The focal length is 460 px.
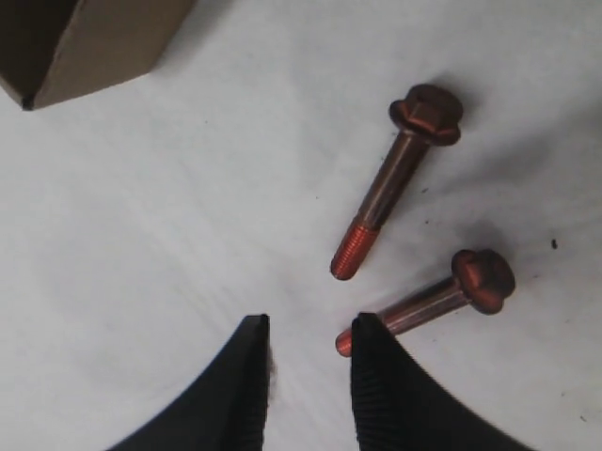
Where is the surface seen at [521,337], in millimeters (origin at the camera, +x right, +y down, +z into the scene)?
(68, 42, 148)

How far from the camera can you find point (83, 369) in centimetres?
27.6

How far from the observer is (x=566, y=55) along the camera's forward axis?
0.366 ft

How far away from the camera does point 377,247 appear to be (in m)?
0.156

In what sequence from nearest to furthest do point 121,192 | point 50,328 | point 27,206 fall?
point 121,192, point 27,206, point 50,328

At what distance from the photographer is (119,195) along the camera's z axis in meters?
0.199

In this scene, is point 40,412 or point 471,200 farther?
point 40,412

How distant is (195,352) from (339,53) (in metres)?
0.159

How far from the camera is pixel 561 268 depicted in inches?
5.25

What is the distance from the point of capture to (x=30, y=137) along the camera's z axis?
0.683 feet

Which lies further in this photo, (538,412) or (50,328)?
(50,328)

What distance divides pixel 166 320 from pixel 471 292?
0.149 metres

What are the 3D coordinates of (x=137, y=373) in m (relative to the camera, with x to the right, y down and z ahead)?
(-0.091, 0.091, 0.252)

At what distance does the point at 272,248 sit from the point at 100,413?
199 millimetres

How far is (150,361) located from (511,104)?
0.211 meters

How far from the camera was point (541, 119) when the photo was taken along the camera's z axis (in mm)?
120

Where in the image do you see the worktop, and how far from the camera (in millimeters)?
(141, 235), 204 millimeters

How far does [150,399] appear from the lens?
0.846ft
